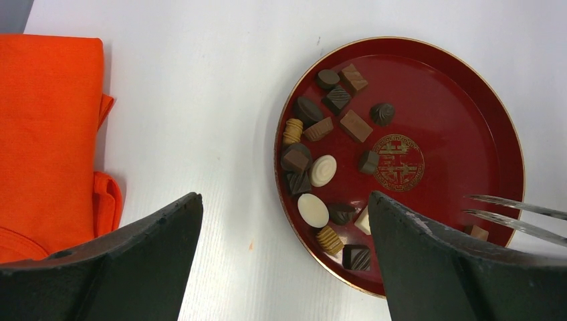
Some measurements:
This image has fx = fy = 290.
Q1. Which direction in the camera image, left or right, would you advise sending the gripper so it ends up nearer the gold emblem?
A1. right

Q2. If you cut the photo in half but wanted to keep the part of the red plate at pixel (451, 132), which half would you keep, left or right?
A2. right

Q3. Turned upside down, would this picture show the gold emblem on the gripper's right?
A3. no

